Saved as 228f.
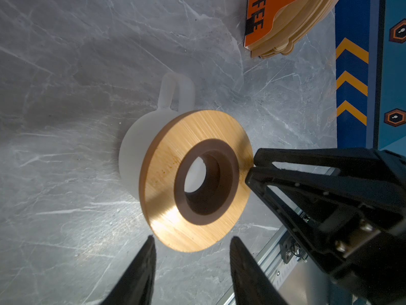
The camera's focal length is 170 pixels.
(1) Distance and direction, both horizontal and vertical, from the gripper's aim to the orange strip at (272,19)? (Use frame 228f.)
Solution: right 0.109 meters / up 0.130 meters
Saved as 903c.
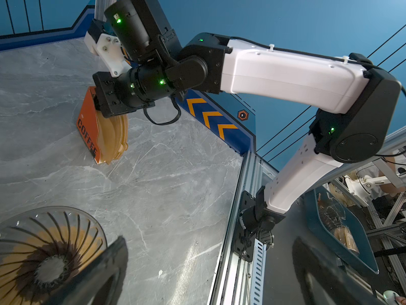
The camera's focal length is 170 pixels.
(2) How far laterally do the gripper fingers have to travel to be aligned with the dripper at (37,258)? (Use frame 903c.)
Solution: left 0.208 meters
